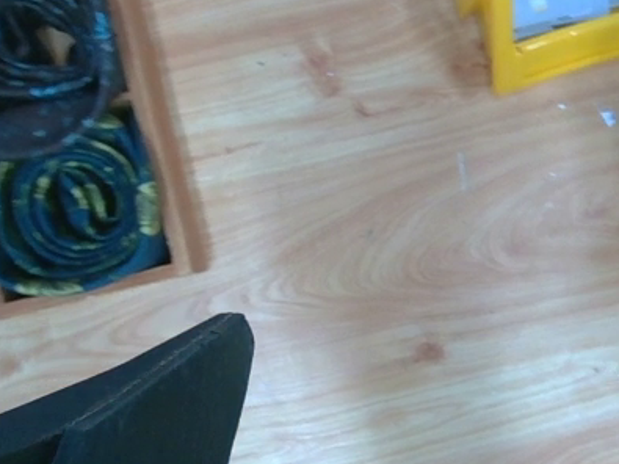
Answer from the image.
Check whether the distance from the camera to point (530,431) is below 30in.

Yes.

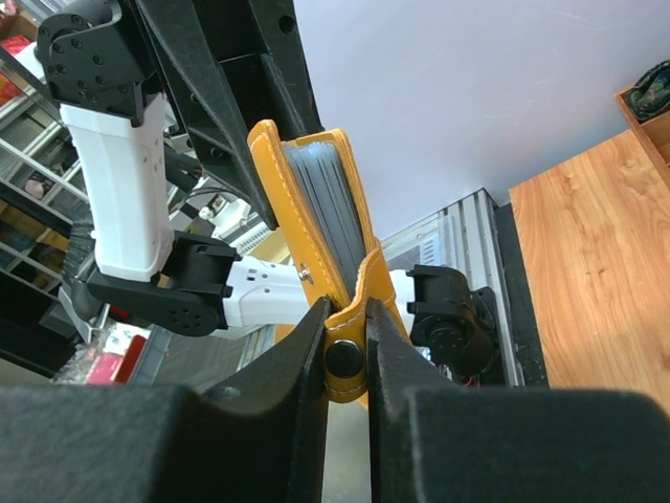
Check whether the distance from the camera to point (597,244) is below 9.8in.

No.

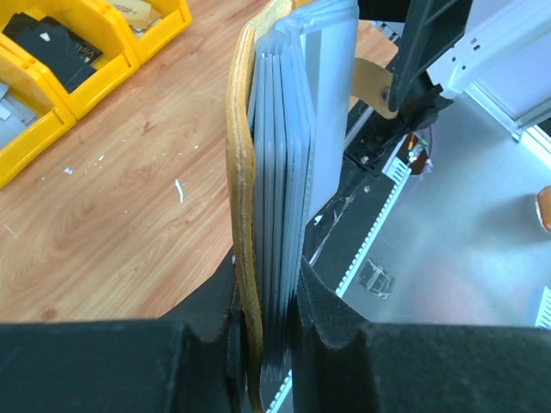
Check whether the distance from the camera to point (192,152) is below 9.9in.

No.

